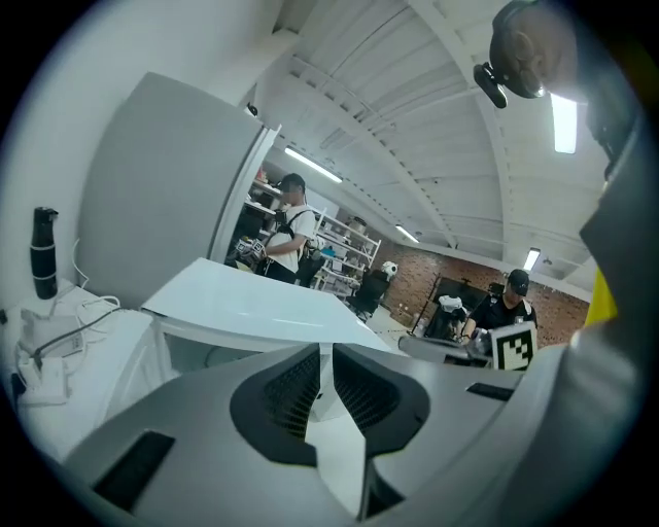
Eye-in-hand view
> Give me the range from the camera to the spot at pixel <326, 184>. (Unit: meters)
3.87
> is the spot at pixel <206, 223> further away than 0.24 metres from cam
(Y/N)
Y
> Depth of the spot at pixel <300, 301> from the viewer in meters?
0.40
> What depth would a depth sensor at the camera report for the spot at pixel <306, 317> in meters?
0.32
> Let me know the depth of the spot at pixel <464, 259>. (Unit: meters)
3.67
